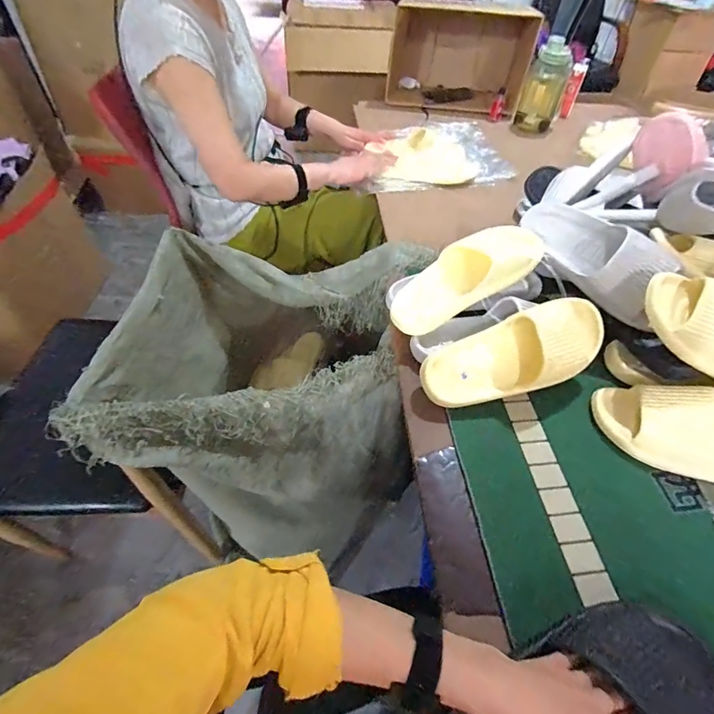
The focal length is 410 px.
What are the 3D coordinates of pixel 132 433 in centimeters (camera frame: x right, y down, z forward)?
(-29.8, 10.1, 53.9)

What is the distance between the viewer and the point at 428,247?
0.78 m

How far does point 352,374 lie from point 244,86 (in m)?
0.71

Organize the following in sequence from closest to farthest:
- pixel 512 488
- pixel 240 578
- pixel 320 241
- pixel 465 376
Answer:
pixel 240 578, pixel 512 488, pixel 465 376, pixel 320 241

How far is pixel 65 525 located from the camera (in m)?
0.98

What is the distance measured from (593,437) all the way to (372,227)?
2.329 ft

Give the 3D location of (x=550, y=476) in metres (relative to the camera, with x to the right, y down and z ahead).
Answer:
(0.238, 0.147, 0.499)

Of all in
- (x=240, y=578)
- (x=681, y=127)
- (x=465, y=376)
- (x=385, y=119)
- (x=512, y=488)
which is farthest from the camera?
(x=385, y=119)

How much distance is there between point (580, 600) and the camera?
407 mm

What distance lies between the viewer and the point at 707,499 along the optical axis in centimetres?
48.6

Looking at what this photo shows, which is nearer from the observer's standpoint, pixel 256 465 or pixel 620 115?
pixel 256 465

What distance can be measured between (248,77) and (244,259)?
0.45 m

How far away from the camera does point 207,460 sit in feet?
2.00

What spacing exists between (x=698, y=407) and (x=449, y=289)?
338 mm

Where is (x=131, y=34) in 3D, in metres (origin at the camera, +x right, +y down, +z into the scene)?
(-0.430, -0.616, 0.775)

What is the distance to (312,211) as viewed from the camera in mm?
1015

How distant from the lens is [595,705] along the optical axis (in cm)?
32.4

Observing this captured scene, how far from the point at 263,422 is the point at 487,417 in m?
0.35

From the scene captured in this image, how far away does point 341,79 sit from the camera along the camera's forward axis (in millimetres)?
2445

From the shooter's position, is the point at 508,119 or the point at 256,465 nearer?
the point at 256,465

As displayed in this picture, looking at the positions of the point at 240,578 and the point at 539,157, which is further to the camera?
the point at 539,157

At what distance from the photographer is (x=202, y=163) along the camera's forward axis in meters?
0.93

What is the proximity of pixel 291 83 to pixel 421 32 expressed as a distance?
1.42 m
